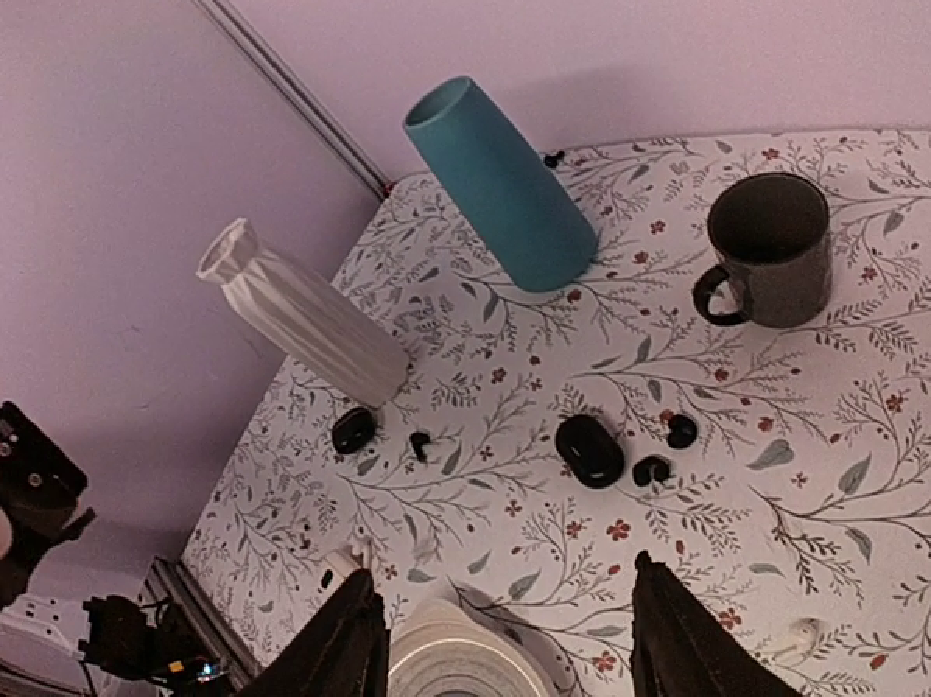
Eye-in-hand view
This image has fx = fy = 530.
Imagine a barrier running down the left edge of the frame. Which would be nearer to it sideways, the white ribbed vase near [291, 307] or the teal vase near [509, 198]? the white ribbed vase
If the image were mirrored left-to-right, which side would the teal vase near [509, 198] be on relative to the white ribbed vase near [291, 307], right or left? left
